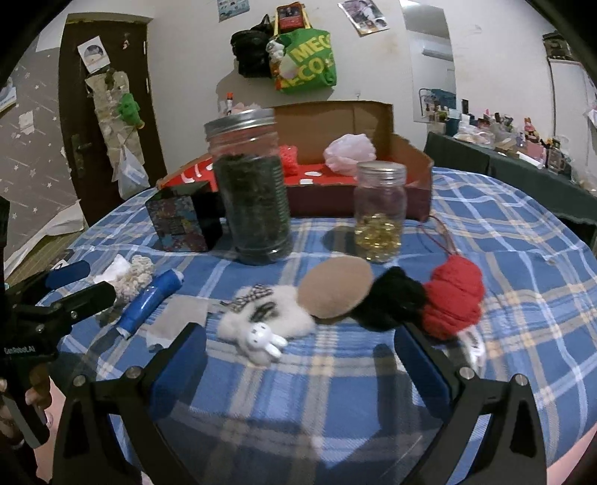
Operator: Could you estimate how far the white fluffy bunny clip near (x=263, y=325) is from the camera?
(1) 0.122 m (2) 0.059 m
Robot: 1
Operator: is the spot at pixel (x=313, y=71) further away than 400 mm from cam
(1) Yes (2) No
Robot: 1
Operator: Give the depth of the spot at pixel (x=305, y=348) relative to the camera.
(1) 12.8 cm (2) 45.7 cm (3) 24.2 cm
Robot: 1
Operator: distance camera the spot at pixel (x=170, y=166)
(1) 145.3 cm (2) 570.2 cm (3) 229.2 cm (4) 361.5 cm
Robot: 1
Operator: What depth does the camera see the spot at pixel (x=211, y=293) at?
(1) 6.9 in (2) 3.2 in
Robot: 1
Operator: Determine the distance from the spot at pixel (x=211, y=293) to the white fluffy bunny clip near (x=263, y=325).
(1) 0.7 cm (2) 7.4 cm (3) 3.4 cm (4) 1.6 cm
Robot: 2
